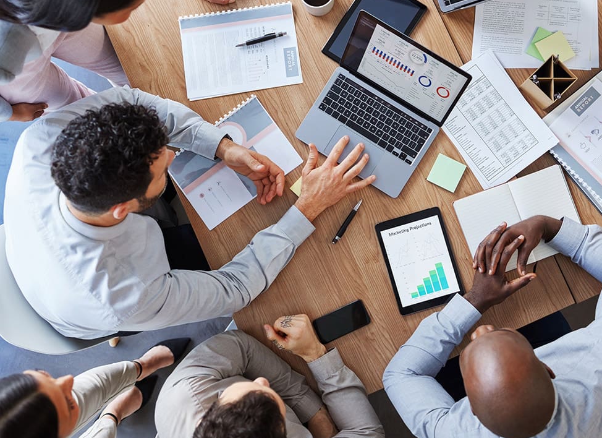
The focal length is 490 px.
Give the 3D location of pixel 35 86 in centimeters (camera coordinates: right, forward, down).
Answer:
(-79, 145, -40)

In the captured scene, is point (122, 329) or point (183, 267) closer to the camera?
point (122, 329)

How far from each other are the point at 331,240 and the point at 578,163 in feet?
2.41

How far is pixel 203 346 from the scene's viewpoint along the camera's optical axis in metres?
1.42

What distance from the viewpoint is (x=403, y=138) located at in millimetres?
1393

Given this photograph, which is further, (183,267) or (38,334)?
(183,267)

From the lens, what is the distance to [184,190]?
142 centimetres

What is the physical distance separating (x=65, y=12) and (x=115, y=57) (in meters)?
0.58

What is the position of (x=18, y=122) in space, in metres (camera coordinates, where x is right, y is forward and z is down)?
(-1.33, 2.29, -0.45)

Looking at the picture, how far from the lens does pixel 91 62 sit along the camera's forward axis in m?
1.59

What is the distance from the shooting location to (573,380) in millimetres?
1232

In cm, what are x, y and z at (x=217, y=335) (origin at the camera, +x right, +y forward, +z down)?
(-24, 142, 34)

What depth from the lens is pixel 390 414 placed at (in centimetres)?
207

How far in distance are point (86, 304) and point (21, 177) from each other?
1.21 feet

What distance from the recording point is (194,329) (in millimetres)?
2177

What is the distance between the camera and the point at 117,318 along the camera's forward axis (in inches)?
48.7

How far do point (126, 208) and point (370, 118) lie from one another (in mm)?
713

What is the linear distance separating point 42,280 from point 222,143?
0.60m

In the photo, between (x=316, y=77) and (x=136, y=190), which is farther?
(x=316, y=77)

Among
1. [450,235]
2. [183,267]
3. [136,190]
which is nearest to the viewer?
[136,190]

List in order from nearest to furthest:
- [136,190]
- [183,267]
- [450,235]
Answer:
1. [136,190]
2. [450,235]
3. [183,267]

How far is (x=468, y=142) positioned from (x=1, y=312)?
1.42 metres

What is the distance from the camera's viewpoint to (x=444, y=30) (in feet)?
4.73
